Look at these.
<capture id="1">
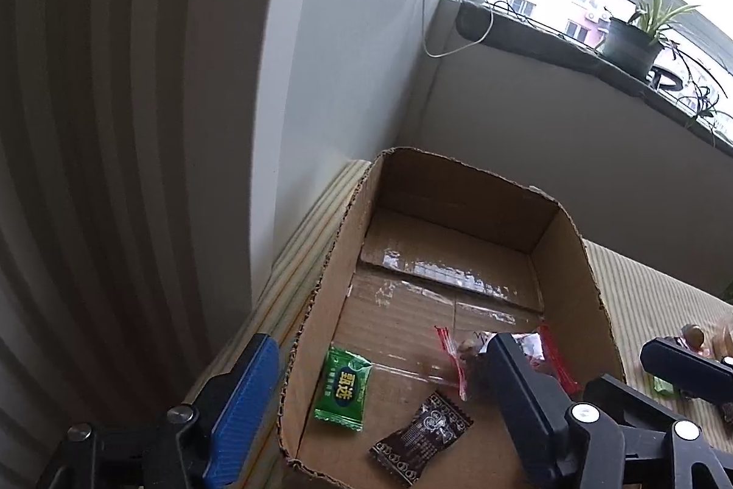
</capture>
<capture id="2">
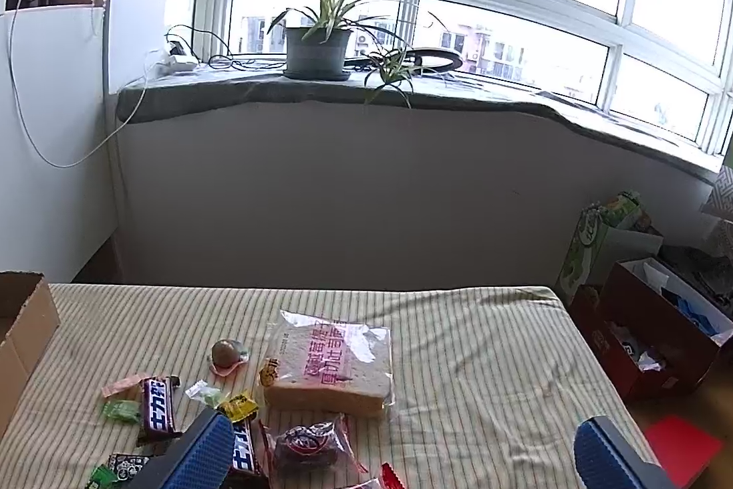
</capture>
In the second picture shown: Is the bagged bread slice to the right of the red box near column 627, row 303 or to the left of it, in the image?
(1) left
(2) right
1
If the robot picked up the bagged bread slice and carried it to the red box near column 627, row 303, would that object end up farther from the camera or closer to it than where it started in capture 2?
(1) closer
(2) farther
2
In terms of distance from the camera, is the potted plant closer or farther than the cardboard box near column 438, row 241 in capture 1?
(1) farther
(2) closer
1
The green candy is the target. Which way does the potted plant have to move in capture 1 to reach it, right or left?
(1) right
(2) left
2
